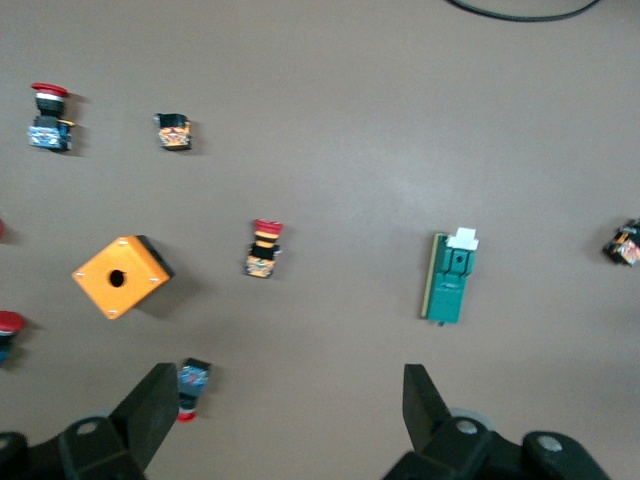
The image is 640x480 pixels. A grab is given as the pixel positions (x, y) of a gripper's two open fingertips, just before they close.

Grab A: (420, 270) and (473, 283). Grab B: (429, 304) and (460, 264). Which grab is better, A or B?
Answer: A

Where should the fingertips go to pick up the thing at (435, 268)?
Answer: [[422, 269], [470, 283]]

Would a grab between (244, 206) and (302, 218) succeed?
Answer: No

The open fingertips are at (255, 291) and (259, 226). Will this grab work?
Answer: No

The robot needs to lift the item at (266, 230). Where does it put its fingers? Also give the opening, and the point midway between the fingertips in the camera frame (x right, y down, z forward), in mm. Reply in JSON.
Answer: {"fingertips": [[245, 244], [286, 254]], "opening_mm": 56, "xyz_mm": [-77, 7, 528]}

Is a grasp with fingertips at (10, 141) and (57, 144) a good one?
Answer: No

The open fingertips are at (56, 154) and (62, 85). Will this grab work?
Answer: Yes

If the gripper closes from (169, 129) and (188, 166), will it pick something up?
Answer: No

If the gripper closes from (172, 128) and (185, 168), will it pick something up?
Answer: No

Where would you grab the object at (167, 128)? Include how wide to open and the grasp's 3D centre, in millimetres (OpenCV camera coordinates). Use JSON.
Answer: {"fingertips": [[157, 134], [199, 133]], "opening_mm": 55, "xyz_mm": [-191, -146, 510]}

